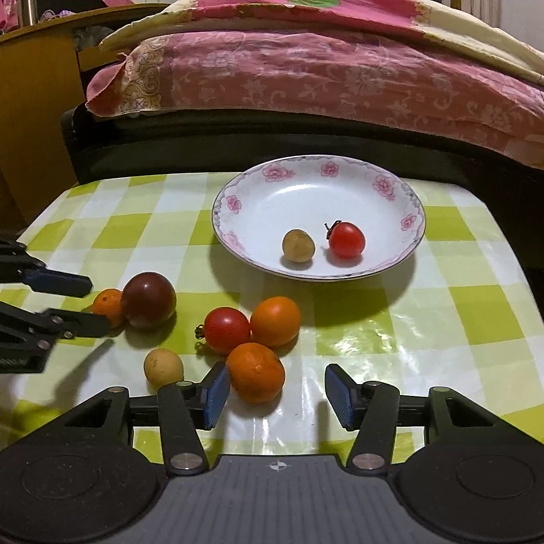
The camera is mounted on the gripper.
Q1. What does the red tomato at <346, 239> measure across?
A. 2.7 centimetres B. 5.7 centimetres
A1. A

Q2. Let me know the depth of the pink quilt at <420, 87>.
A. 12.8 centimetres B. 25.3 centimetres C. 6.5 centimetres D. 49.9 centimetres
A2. B

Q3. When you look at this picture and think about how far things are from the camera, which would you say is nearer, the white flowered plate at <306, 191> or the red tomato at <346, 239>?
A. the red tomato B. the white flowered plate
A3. A

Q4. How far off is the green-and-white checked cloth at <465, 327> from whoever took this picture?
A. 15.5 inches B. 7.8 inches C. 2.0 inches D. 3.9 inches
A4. B

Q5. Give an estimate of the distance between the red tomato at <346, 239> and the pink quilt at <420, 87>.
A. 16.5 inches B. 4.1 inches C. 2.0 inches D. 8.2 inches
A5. D

